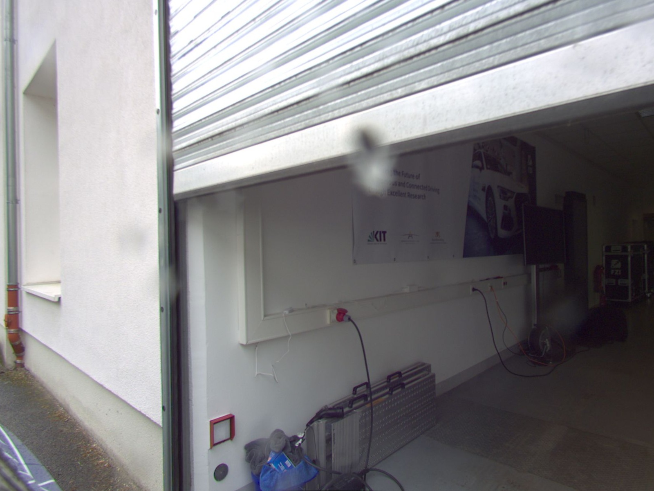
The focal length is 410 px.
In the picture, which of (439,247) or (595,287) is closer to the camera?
(439,247)

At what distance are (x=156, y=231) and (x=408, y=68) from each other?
5.39 feet

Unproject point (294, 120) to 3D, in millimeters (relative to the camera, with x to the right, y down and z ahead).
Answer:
(-118, -437, 1474)

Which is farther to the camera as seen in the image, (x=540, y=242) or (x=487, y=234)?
(x=540, y=242)

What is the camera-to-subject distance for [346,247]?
2.88 m

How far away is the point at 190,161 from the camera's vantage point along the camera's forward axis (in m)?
1.79

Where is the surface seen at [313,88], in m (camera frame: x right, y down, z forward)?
(-0.04, -0.50, 1.35)

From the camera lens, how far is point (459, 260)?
407 centimetres

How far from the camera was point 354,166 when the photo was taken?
1.19 metres

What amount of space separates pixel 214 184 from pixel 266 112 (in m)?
0.43

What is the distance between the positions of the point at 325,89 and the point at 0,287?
5.97 meters

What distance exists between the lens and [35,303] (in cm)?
443

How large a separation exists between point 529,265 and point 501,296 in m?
1.25

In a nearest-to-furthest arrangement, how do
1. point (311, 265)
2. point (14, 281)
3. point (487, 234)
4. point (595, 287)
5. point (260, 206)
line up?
point (260, 206) < point (311, 265) < point (487, 234) < point (14, 281) < point (595, 287)

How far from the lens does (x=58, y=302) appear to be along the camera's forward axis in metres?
5.12

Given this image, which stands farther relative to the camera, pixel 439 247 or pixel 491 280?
pixel 491 280

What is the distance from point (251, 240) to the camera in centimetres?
217

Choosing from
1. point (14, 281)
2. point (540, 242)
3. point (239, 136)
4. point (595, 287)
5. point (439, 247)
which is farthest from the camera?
point (595, 287)

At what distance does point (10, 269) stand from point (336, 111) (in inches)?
215

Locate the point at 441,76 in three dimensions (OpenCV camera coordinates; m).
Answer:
(0.29, -0.42, 1.03)

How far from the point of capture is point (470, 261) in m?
4.23

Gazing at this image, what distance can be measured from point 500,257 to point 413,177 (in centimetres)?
419

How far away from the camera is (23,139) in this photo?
16.2ft
